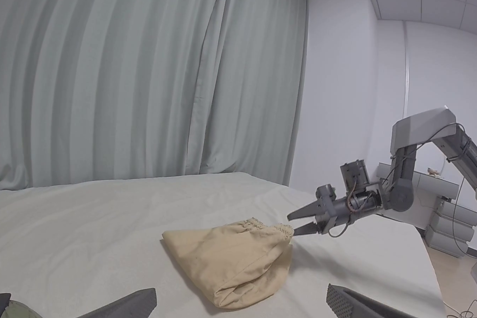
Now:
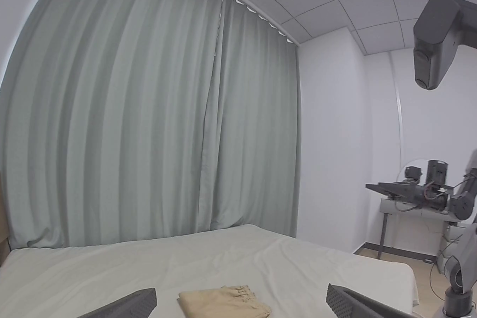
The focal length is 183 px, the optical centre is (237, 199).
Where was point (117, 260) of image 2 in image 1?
[87, 197]
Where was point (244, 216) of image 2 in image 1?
[237, 162]
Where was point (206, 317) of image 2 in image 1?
[209, 261]
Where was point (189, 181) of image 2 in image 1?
[179, 114]
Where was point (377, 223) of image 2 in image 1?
hidden
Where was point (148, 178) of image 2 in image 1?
[131, 105]
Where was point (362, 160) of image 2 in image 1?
[365, 120]
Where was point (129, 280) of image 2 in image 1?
[98, 218]
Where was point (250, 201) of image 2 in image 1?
[244, 147]
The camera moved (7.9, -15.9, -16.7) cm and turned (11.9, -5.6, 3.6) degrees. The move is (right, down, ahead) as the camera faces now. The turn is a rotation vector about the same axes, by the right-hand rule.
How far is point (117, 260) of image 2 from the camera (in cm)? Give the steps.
Match in image 1: (87, 197)
Lens distortion: too large to triangulate
Depth: about 85.0 cm
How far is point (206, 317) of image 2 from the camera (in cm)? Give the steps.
Match in image 1: (209, 261)
Lens distortion: too large to triangulate
Depth: about 47.5 cm
